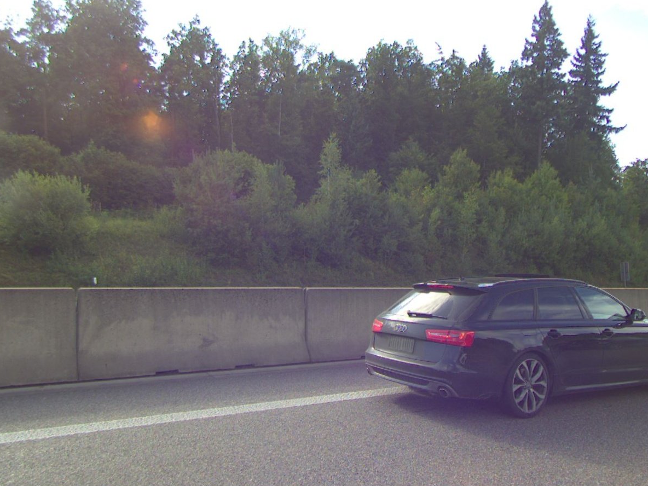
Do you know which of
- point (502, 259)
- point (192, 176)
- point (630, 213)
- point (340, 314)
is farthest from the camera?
point (630, 213)

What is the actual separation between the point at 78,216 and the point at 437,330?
25.5 meters

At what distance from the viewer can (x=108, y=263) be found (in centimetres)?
2696

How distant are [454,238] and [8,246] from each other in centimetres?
3099

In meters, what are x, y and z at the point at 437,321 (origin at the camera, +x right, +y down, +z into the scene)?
(1.15, 0.77, 5.52)

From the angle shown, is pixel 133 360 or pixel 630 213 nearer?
pixel 133 360

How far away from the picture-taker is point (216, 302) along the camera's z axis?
26.2ft

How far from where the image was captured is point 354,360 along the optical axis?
625 centimetres

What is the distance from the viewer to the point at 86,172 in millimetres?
35901

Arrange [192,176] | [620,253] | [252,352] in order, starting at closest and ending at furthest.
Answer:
1. [252,352]
2. [192,176]
3. [620,253]

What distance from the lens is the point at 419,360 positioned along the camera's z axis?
5.39 metres

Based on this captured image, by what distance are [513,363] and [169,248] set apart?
27.4 meters

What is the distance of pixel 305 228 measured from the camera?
35.1 meters

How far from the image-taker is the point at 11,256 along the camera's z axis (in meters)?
25.8

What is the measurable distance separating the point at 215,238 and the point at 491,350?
2660 cm

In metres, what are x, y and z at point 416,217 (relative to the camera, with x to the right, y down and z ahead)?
(7.38, -1.97, 43.77)

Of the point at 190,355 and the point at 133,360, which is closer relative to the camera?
the point at 133,360

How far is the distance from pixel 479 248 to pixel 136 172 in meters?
28.5

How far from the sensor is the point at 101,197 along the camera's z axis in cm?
3721

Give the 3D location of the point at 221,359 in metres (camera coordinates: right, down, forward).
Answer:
(-1.51, 1.66, 7.87)

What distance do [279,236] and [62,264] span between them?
497 inches

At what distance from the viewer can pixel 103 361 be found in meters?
6.95

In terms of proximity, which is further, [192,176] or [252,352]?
[192,176]
